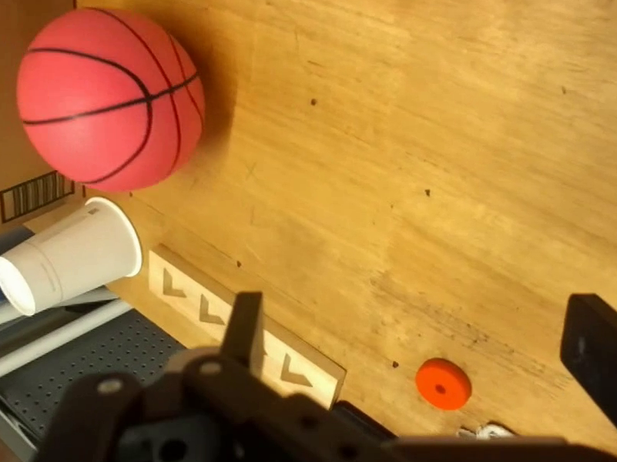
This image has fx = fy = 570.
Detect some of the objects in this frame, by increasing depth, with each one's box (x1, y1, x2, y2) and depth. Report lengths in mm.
- red basketball: [17, 8, 205, 191], 330 mm
- orange round disc: [415, 358, 472, 410], 385 mm
- wooden board with arrows: [148, 246, 345, 407], 478 mm

